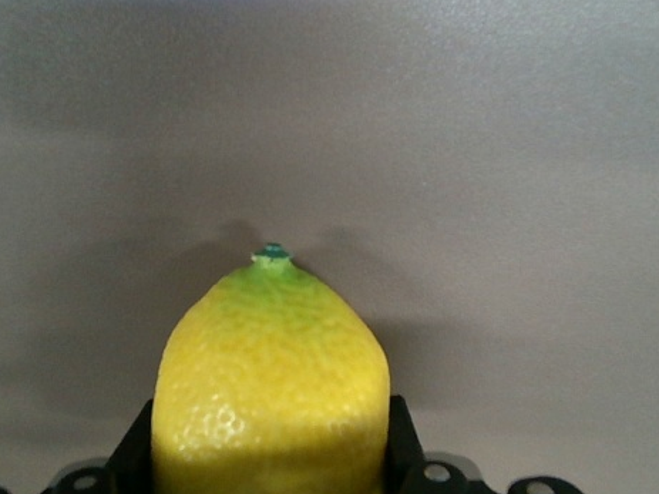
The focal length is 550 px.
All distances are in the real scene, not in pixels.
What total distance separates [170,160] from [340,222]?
47mm

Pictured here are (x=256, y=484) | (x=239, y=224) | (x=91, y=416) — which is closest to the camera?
(x=256, y=484)

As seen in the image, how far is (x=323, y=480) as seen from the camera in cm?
11.6

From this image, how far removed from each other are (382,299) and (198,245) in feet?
0.173

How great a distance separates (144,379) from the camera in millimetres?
165

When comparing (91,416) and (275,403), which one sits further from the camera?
(91,416)

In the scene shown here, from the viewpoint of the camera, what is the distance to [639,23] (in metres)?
0.126

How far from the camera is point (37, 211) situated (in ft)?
0.468

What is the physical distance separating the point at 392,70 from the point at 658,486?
16.1 cm

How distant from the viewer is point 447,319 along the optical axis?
15.8 cm

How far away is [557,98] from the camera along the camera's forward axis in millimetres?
133

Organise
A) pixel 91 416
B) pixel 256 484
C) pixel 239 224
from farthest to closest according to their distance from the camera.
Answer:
pixel 91 416 > pixel 239 224 > pixel 256 484

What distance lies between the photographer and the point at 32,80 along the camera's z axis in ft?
0.422

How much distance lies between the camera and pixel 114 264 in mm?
149

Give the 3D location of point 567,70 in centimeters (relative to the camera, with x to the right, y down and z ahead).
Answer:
(5.7, -4.2, 13.1)

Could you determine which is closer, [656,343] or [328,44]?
[328,44]

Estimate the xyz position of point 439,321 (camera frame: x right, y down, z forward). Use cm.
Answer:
(3.1, 2.1, 15.8)

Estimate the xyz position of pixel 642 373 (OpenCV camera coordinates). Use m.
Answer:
(0.093, 0.037, 0.167)

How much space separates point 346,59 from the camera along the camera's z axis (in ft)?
0.421

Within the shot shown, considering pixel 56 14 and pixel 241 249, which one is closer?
pixel 56 14

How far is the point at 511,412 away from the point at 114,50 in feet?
0.496

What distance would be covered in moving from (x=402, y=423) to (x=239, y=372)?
0.155 ft

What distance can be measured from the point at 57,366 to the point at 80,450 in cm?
3.2
